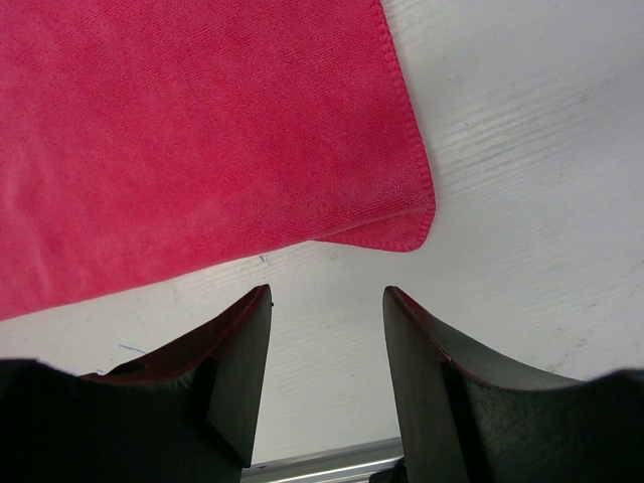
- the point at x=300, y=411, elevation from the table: 0 mm
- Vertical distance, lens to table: 199 mm
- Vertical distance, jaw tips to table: 75 mm
